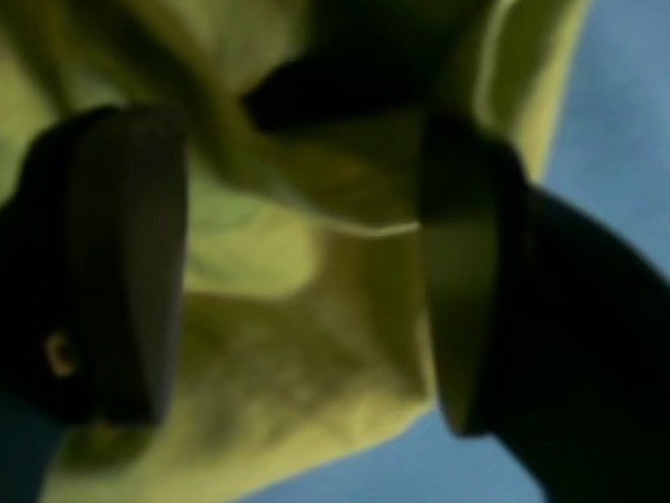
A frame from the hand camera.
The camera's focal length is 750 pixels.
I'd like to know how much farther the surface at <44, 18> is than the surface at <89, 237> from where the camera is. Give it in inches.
2.3 inches.
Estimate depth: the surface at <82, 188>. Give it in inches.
3.1 inches.
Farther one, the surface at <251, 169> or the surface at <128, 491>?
The surface at <128, 491>.
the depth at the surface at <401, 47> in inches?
5.6 inches.
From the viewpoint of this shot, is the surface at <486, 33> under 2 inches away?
No.
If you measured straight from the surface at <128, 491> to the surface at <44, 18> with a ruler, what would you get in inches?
4.0 inches.
